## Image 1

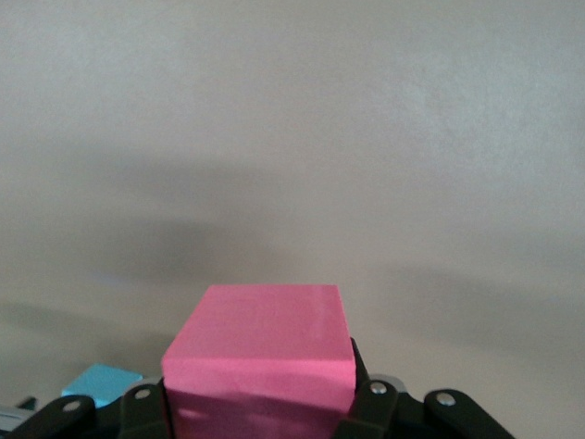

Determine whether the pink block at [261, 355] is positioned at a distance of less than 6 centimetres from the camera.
No

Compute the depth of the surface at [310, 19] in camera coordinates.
Its depth is about 31.9 centimetres.

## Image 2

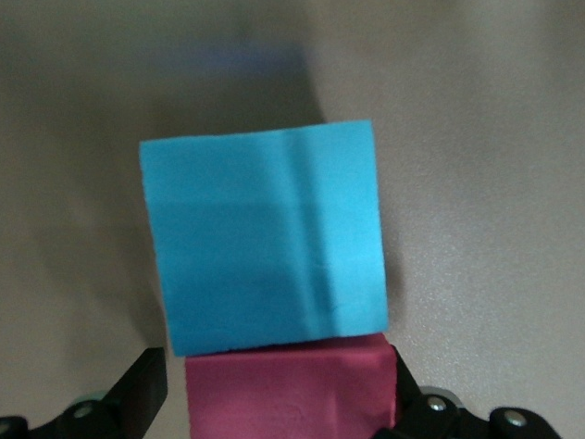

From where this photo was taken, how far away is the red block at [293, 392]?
Depth: 10.2 centimetres.

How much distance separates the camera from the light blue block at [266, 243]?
Approximately 9.5 centimetres.

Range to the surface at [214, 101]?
That's 15.3 centimetres.

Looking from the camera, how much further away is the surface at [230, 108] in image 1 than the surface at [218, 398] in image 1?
Looks like 23.3 centimetres.

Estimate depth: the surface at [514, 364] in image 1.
Maybe 37.3 centimetres.

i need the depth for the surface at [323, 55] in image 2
I'd estimate 14.8 centimetres.

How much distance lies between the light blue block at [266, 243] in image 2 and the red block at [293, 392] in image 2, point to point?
My estimate is 4.4 centimetres.

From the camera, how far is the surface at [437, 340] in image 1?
Somewhere near 37.5 centimetres.

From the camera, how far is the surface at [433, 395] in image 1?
10.7 centimetres.

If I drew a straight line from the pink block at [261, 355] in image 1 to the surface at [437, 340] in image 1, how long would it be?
They're about 32.5 centimetres apart.

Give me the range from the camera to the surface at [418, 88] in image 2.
It's 14.7 centimetres away.

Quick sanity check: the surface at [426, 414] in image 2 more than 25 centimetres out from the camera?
No

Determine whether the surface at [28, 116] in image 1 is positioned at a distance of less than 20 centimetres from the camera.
No

